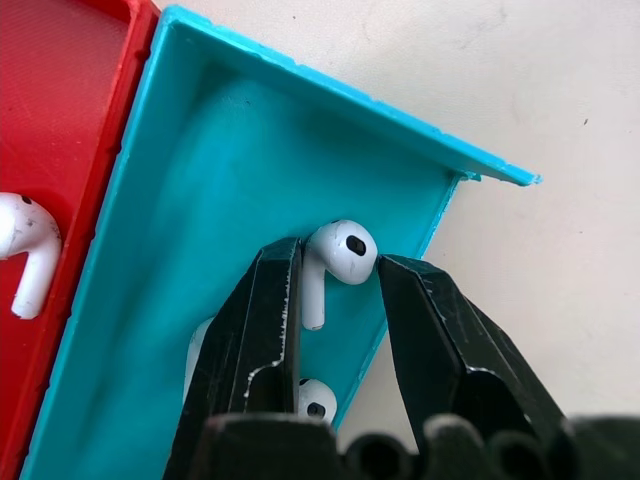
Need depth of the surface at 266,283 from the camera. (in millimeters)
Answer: About 76 mm
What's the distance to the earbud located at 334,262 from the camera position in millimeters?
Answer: About 91 mm
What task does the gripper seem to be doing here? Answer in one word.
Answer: Grasping
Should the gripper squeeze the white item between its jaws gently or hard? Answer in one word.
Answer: Gently
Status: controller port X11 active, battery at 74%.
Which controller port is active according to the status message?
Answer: The active controller port is X11.
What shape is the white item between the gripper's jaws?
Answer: It has a rounded head with a straight stem sticking out from it.
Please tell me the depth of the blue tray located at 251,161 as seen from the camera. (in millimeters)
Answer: About 95 mm
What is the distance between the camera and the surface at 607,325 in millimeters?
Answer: About 119 mm
